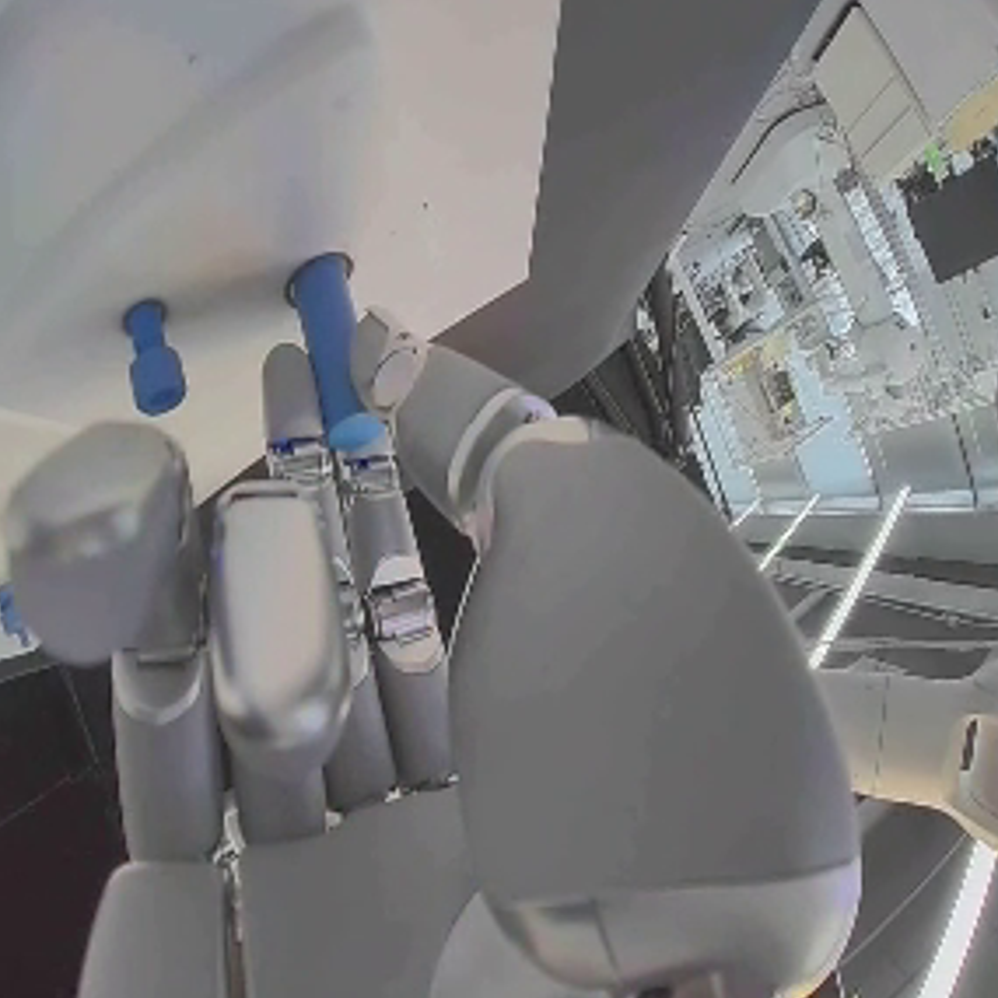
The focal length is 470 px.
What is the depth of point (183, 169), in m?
0.07
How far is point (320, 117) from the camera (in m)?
0.09
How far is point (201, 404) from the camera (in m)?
0.15
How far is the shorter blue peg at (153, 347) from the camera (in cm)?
9.8
